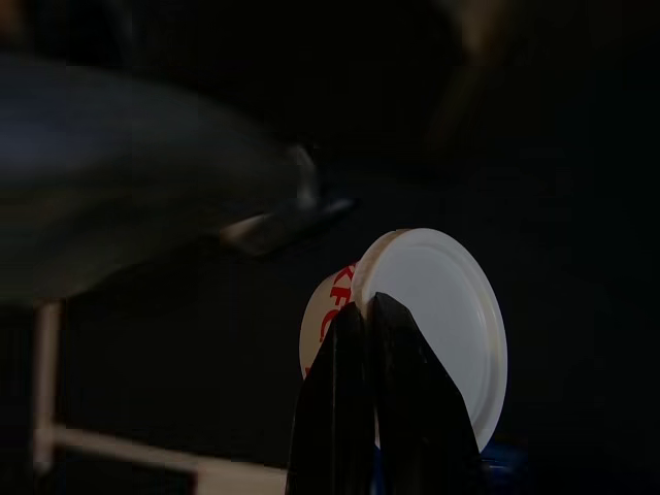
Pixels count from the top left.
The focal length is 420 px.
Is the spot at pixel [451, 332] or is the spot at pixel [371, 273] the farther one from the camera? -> the spot at pixel [451, 332]
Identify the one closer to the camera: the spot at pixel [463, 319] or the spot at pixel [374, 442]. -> the spot at pixel [374, 442]
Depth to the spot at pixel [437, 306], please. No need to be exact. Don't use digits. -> one hundred forty-six millimetres
